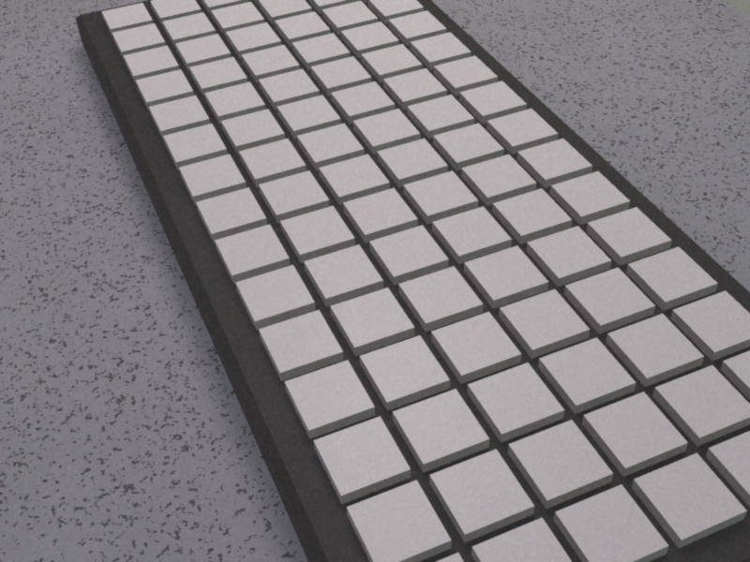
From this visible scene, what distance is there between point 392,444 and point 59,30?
0.27 metres

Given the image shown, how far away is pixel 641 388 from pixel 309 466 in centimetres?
7.9

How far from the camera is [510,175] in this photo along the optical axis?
278 mm

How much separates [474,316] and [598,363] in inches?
1.33

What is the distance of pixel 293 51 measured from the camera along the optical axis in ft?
1.12

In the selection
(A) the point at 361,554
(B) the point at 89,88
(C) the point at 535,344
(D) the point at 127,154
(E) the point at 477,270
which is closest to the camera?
(A) the point at 361,554

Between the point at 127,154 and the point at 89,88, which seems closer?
the point at 127,154

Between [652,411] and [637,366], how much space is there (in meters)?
0.01

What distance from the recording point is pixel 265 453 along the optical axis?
217 millimetres

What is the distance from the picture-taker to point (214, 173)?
0.28 meters

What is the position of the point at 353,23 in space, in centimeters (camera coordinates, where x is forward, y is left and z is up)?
(35.1, 0.8, 9.5)

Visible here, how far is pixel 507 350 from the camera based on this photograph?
0.744 ft

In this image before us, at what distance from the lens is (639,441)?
206 mm

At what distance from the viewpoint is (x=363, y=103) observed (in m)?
0.31

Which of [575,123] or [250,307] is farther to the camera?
[575,123]

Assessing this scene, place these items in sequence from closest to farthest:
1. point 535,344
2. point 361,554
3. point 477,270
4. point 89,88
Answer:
point 361,554 < point 535,344 < point 477,270 < point 89,88

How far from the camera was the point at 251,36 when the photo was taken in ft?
1.14

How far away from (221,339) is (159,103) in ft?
0.37

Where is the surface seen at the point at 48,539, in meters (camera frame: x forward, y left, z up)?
(0.212, 0.073, -0.058)

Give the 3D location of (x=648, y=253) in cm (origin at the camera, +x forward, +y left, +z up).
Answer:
(25.4, -7.3, 0.7)

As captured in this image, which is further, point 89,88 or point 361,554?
point 89,88

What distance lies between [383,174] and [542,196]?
48 mm

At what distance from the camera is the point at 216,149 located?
0.29 meters
